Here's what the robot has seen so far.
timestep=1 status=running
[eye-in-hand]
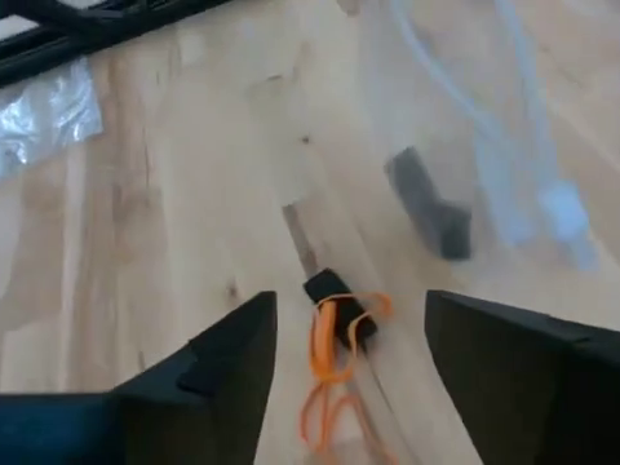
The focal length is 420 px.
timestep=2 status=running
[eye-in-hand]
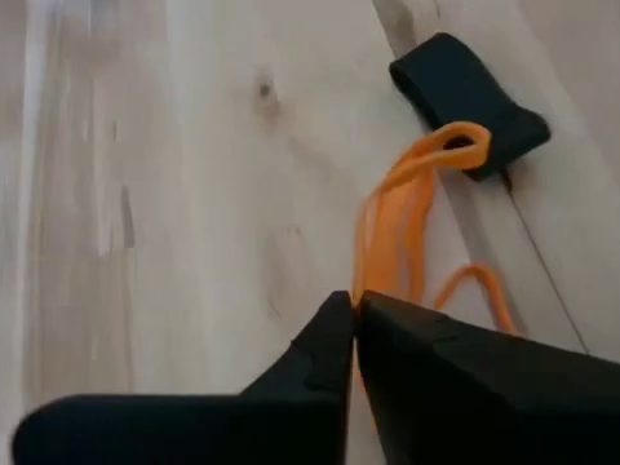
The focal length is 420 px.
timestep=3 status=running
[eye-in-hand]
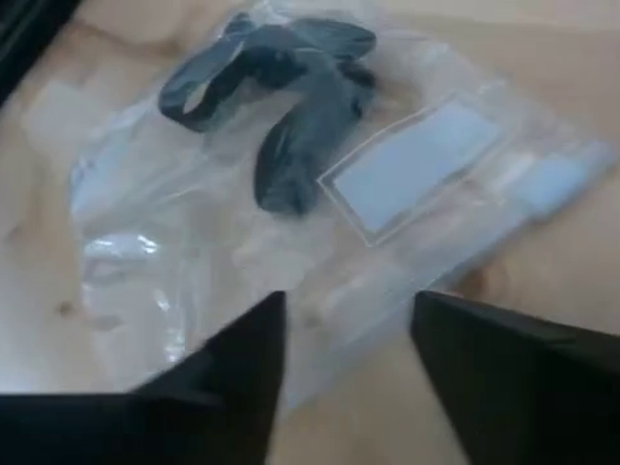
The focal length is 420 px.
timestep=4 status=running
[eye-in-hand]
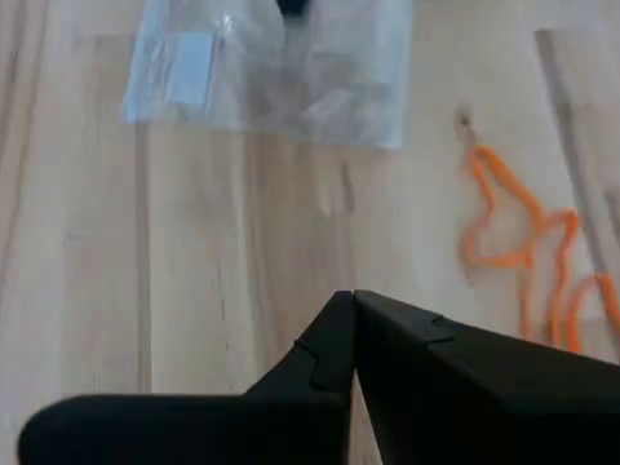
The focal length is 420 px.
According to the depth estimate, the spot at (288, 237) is 21.1cm from the camera.
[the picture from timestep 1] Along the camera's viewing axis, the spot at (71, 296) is 30.8cm out.
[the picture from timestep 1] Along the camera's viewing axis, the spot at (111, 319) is 29.0cm out.
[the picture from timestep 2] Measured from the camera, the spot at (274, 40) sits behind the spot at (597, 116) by 4.9cm.
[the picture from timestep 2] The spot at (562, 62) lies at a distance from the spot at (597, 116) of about 2.2cm.
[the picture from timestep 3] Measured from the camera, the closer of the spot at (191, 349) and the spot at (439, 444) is the spot at (439, 444).
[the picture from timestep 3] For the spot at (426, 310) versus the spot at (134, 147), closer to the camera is the spot at (426, 310).
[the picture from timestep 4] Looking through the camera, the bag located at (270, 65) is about 23.4cm away.
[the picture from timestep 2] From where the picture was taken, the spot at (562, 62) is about 13.2cm away.
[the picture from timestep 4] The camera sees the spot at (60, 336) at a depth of 19.8cm.
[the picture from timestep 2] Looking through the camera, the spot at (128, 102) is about 18.9cm away.
